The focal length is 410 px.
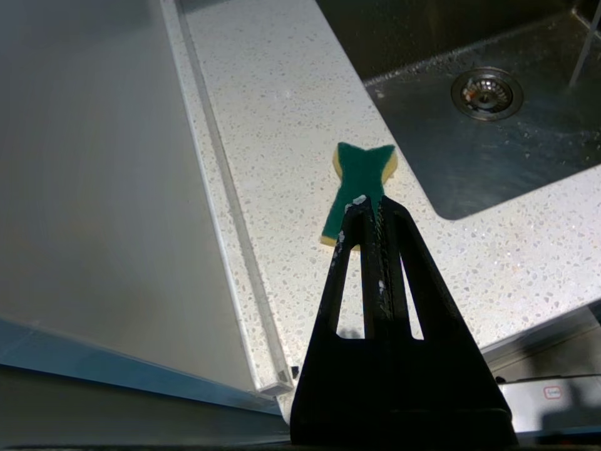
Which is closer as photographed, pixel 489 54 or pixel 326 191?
pixel 326 191

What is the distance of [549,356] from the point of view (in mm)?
1062

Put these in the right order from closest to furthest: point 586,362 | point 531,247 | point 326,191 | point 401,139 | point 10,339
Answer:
point 10,339 → point 531,247 → point 326,191 → point 401,139 → point 586,362

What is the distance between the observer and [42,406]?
4.65 inches

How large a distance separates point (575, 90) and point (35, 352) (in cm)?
78.4

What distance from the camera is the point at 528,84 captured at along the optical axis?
25.92 inches

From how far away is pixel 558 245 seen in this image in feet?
0.987

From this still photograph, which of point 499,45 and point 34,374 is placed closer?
point 34,374

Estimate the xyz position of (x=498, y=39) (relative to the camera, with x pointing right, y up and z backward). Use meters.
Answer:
(0.357, 0.336, -0.705)

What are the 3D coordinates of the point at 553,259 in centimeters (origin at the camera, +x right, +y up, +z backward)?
(19.5, -2.6, -29.6)

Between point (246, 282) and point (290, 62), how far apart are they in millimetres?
277

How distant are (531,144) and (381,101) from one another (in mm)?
256

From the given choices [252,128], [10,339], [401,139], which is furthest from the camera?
[401,139]

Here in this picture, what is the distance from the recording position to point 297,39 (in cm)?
47.0

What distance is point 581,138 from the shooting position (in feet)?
1.946

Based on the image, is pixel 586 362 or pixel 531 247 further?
pixel 586 362

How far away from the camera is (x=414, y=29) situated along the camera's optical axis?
2.170 feet

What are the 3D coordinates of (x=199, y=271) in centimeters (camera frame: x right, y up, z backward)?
(-5.6, -2.6, -23.6)

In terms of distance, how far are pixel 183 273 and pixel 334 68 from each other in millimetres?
313

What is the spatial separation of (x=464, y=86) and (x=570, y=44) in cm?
20.9

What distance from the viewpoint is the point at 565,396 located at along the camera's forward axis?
79.2cm

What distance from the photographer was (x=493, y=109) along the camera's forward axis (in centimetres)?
65.0

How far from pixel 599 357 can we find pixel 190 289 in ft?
4.074
